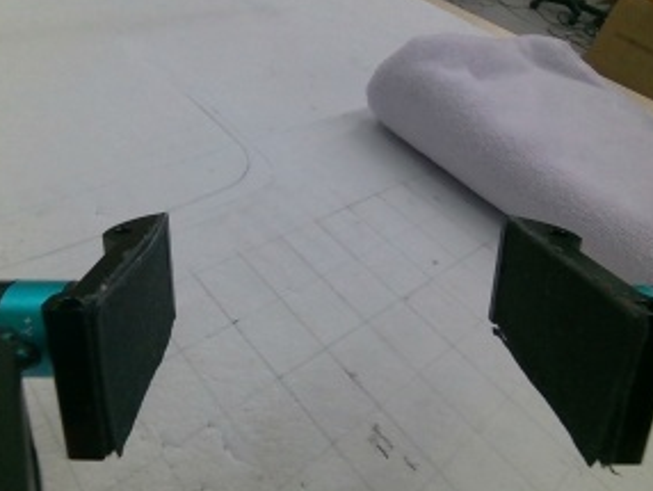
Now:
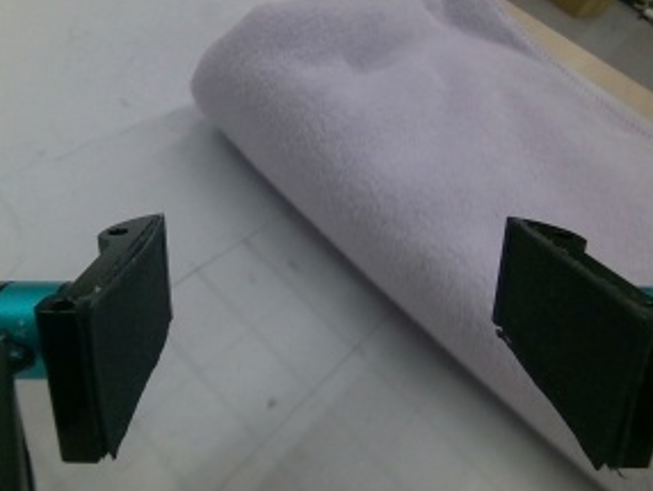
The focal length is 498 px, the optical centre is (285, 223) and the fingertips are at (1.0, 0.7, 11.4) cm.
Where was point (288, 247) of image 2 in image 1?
[434, 189]
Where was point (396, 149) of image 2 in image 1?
[512, 117]
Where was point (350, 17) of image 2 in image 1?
[472, 45]
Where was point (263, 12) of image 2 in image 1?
[418, 40]
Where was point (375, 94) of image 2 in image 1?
[492, 90]
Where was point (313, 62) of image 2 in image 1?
[451, 68]
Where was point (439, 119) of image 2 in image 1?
[535, 108]
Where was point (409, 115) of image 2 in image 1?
[516, 102]
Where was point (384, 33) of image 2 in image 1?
[493, 59]
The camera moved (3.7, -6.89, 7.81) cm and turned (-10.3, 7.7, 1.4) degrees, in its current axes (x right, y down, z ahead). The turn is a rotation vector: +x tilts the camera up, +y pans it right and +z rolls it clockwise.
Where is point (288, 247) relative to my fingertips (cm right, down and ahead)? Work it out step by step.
Match in image 1: (434, 189)
Lens distortion: small
With the camera's turn undone = (434, 189) rotated by (10.3, -7.7, -1.4) degrees = (365, 96)
Parallax in y = 96 - 247 = -151 px
Pixels from centre = 96 - 223 = -127 px
Depth = (focal length × move down - pixels from centre × move ahead) / parallax = (498 × (-6.89) - (-127) × 7.81) / (-151) = (-3431.22 - (-991.87)) / (-151) = -2439.35 / (-151) = 16.2 cm
Right of the camera = (x - centre x) × depth / focal length = (288 - 285) × 16.2 / 498 = 0.1 cm
Down from the camera = (y - centre y) × depth / focal length = (247 - 223) × 16.2 / 498 = 0.8 cm
Offset = (right, down, depth) - fingertips = (0.1, 0.8, 16.2) - (1.0, 0.7, 11.4) = (-0.9, 0.1, 4.8) cm
Between the fingers? no
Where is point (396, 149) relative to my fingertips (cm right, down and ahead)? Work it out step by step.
Match in image 1: (512, 117)
Lens distortion: small
With the camera's turn undone = (512, 117) rotated by (10.3, -7.7, -1.4) degrees = (442, 22)
Parallax in y = 22 - 149 = -127 px
Pixels from centre = 22 - 223 = -201 px
Depth = (focal length × move down - pixels from centre × move ahead) / parallax = (498 × (-6.89) - (-201) × 7.81) / (-127) = (-3431.22 - (-1569.81)) / (-127) = -1861.41 / (-127) = 14.7 cm
Right of the camera = (x - centre x) × depth / focal length = (396 - 285) × 14.7 / 498 = 3.3 cm
Down from the camera = (y - centre y) × depth / focal length = (149 - 223) × 14.7 / 498 = -2.2 cm
Offset = (right, down, depth) - fingertips = (3.3, -2.2, 14.7) - (1.0, 0.7, 11.4) = (2.3, -2.9, 3.3) cm
Between the fingers? no
